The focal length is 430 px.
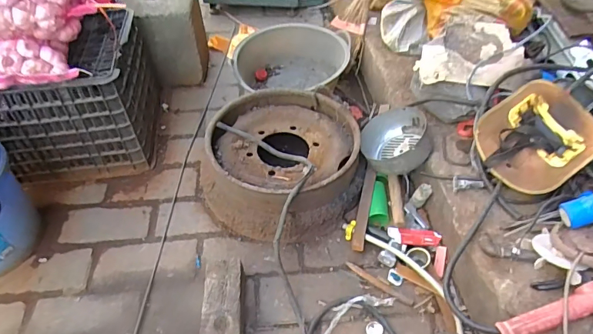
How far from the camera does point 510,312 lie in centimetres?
79.8

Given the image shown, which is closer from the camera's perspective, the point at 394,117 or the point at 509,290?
the point at 509,290

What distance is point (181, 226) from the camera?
1119 mm

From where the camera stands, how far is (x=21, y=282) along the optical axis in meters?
1.015

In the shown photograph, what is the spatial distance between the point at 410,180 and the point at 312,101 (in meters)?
0.363

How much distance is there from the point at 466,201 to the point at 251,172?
519 millimetres

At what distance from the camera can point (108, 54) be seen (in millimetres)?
1130

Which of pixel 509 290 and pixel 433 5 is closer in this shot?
pixel 509 290

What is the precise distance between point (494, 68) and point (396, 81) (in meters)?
0.328

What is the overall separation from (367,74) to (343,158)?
52.6 centimetres

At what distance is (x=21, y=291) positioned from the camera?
0.999m

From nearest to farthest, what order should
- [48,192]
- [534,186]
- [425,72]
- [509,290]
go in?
[509,290] < [534,186] < [425,72] < [48,192]

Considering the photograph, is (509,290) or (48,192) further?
(48,192)

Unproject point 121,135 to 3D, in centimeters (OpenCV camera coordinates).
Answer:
(-46.6, -8.5, 115.1)

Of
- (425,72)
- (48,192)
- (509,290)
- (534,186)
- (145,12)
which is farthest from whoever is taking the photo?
(145,12)

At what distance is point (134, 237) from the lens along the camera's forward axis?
1.109 metres

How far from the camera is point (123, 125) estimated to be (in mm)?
1131

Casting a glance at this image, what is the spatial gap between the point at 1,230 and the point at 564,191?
1.248 m

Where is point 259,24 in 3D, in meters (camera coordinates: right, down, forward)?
(-0.173, -0.676, 2.047)

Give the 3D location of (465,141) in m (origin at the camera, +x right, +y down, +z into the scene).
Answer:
(0.423, -0.065, 1.082)

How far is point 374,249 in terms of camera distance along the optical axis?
1.058 meters

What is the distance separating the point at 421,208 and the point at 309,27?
835 millimetres

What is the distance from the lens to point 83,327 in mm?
934
